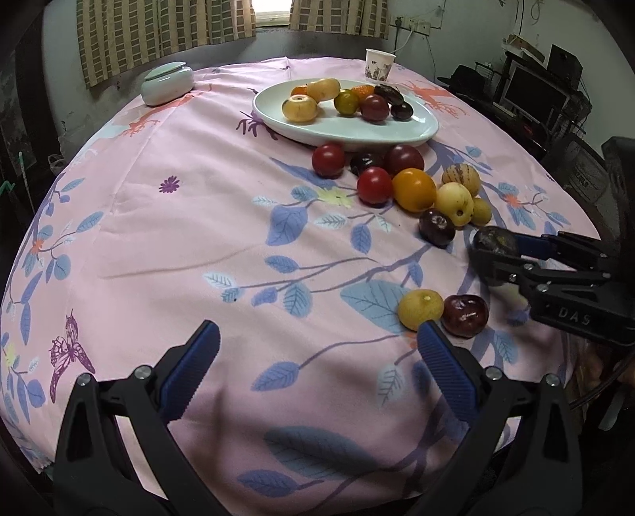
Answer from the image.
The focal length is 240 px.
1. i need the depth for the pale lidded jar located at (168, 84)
0.371 meters.
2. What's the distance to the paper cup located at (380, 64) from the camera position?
0.424 meters.
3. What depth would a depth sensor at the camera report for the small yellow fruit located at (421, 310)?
0.124 meters.
